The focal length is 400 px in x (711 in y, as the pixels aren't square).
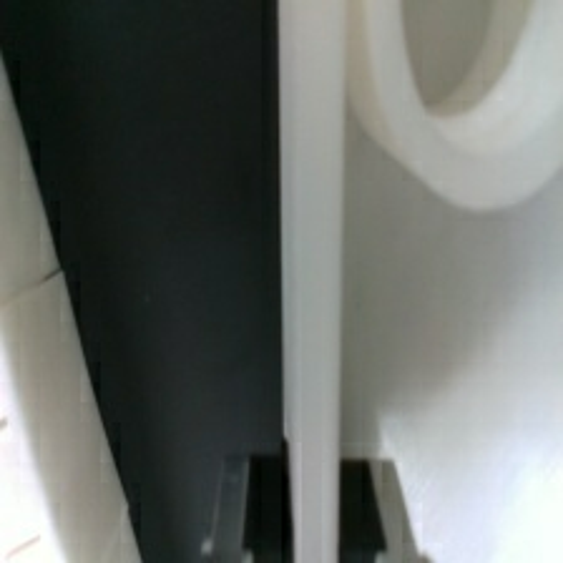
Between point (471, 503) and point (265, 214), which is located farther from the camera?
point (471, 503)

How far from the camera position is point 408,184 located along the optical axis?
13.1 centimetres

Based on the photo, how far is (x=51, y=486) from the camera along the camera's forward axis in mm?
107

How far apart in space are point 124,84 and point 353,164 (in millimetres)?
72

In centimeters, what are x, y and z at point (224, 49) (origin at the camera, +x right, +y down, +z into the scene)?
(-1.8, -3.8, 11.6)

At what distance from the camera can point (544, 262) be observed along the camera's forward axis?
13.3 centimetres

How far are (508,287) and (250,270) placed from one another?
3.43 inches

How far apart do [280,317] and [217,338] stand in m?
0.02

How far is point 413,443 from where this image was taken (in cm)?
14.3

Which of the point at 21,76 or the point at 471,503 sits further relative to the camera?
the point at 471,503

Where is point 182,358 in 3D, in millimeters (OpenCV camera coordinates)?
(-34, 15, 130)

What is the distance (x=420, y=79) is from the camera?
127 mm

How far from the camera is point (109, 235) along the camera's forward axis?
0.12 m

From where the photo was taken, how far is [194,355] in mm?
129

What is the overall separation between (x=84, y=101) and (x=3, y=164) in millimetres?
23

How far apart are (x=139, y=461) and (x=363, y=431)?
7.8 cm

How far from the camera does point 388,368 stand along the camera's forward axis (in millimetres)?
140

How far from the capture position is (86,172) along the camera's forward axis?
0.400 feet

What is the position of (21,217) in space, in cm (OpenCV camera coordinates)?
(-7.5, -1.0, 11.4)

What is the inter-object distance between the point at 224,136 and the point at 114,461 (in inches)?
2.84

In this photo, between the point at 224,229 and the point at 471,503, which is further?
the point at 471,503
